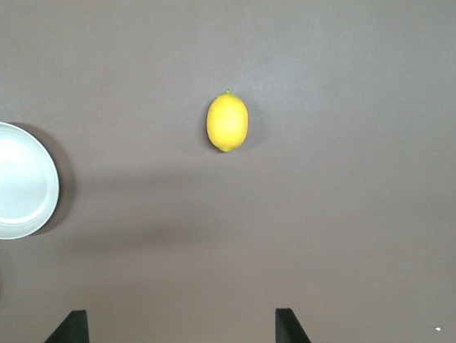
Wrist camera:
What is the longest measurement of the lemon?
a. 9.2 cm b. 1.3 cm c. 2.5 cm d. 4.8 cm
a.
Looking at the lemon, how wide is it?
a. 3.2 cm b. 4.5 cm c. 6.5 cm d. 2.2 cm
c.
